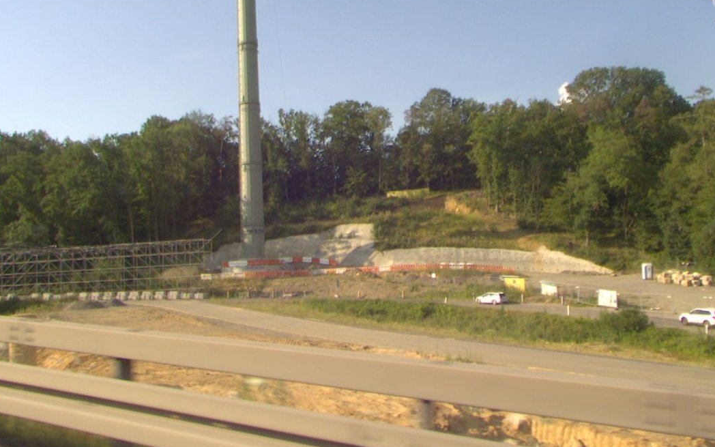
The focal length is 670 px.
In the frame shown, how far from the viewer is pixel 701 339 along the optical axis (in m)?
51.3

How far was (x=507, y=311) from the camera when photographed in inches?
3092

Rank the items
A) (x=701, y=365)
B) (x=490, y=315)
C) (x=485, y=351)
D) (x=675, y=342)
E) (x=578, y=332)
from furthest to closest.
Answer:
(x=490, y=315) > (x=578, y=332) > (x=675, y=342) > (x=485, y=351) > (x=701, y=365)

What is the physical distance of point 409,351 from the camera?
162 feet

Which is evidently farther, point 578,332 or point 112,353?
point 578,332

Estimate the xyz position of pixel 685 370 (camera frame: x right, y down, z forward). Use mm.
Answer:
(20189, 8727, 41742)

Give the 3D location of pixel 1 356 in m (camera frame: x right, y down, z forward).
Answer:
(-3.98, 1.42, 7.40)

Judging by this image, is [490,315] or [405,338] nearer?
[405,338]

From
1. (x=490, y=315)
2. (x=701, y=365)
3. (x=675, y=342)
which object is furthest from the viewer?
(x=490, y=315)

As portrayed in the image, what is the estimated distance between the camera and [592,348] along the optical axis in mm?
56368

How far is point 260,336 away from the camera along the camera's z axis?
56.6 metres

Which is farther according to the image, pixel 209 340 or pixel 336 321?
pixel 336 321

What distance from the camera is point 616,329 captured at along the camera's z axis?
59.8m

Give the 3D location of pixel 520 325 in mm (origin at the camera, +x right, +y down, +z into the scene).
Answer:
(17128, 10322, 71150)

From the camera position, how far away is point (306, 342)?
52.8 m

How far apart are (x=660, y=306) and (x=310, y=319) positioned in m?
40.1

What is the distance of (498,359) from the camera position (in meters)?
46.1

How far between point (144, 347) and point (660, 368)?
3500 centimetres

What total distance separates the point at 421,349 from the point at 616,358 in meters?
13.7

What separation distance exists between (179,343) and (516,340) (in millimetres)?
29069

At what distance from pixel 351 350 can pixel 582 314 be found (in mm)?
35387

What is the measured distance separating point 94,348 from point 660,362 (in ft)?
133

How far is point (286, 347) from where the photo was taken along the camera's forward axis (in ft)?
168
